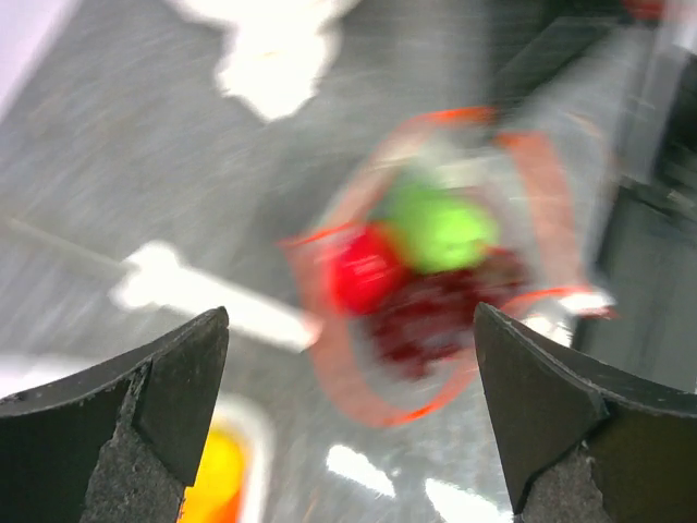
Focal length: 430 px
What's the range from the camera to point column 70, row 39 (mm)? 539
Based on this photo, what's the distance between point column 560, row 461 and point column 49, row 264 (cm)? 54.3
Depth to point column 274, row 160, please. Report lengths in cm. 48.8
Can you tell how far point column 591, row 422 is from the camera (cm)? 7.5
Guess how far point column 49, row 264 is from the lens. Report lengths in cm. 47.0
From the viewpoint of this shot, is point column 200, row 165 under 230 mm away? No.
